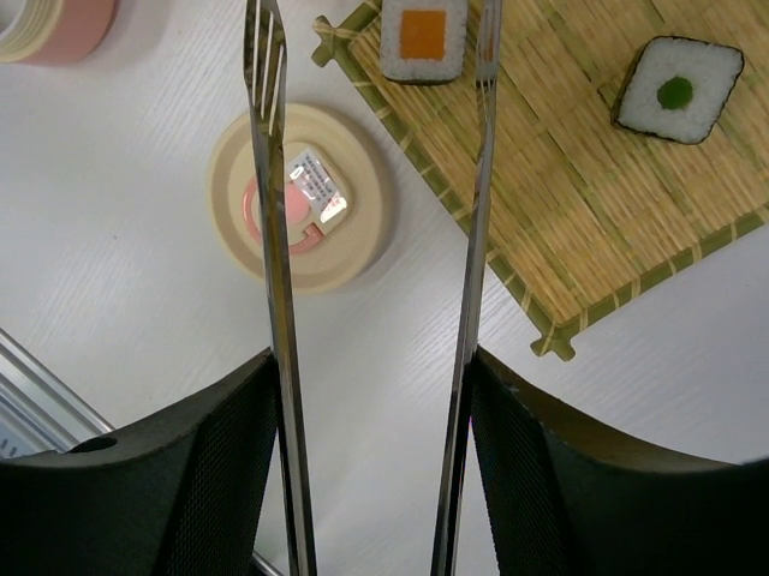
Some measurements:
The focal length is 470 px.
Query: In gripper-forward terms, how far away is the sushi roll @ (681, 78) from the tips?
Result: 12.5 centimetres
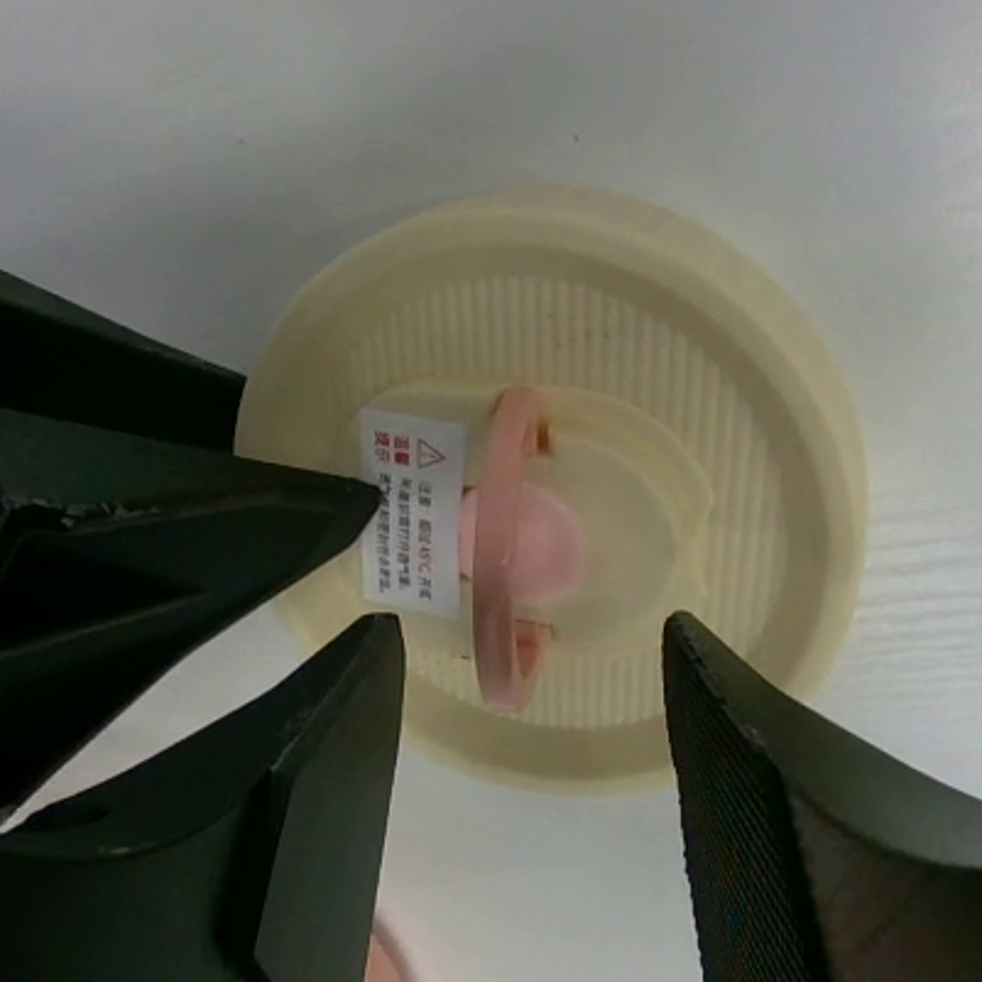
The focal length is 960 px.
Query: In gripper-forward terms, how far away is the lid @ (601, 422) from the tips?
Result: 3.0 centimetres
